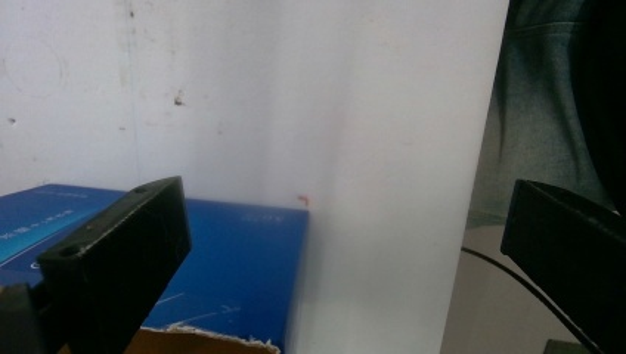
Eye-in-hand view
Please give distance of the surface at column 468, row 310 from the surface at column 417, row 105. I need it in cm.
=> 101.5 centimetres.
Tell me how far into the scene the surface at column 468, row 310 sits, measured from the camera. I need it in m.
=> 1.040 metres.
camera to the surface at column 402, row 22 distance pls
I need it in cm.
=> 24.7 centimetres.
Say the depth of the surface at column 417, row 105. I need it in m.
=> 0.261 metres.
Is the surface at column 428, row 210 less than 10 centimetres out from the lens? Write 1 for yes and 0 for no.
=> 0
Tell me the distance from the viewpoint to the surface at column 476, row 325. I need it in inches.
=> 41.5 inches.
